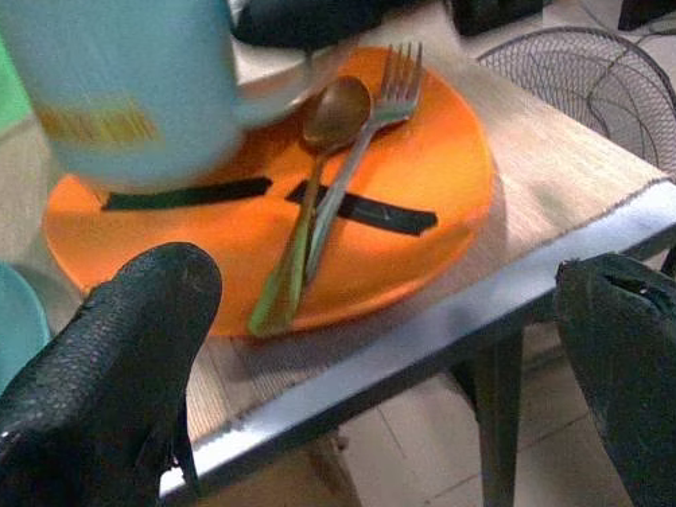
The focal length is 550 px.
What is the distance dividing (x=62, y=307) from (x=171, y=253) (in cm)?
19.8

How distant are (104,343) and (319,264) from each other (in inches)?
6.98

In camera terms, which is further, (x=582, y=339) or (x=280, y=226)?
(x=280, y=226)

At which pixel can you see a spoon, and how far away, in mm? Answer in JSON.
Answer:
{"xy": [313, 180], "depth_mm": 275}

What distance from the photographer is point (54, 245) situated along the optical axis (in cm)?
26.2

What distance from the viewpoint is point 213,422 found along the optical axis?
20.7cm

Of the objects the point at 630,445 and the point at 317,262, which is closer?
the point at 630,445

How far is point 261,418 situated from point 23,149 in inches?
10.96

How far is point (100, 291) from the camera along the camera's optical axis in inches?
3.00

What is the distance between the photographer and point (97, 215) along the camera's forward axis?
0.916 ft

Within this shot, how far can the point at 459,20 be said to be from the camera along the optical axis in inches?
6.34

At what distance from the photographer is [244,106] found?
212 millimetres

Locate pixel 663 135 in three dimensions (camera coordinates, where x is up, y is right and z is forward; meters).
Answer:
(0.167, 0.458, 0.765)

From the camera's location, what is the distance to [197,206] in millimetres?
281

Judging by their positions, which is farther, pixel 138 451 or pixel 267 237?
pixel 267 237

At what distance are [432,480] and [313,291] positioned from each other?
690mm

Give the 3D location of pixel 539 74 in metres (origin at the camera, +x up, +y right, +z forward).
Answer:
(0.250, 0.281, 0.759)

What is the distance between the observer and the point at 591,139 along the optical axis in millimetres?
280
